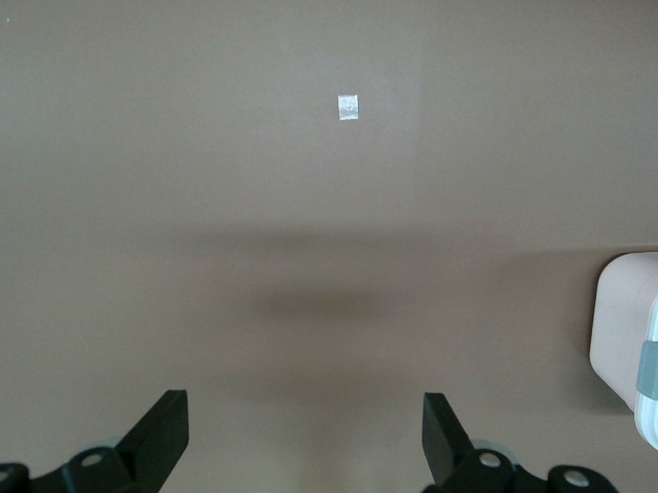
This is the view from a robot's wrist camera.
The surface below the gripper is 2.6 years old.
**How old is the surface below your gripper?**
2.6 years old

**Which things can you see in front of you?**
I can see a white container with a grey-blue clip, a small shiny silver square, a plain greyish-brown surface and my two gripper fingers.

**Say the depth of the box near (620, 327). (Unit: metres) No need to be exact.**
I'd estimate 0.49 meters.

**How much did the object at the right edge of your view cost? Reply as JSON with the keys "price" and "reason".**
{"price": null, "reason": "I can't tell what it cost from a photo."}

**Not the pixel distance, the real one: how far is the box near (620, 327) from pixel (63, 359) (metres)? No need to be exact.**
0.76 meters or so.

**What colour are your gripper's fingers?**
My gripper's fingers are black.

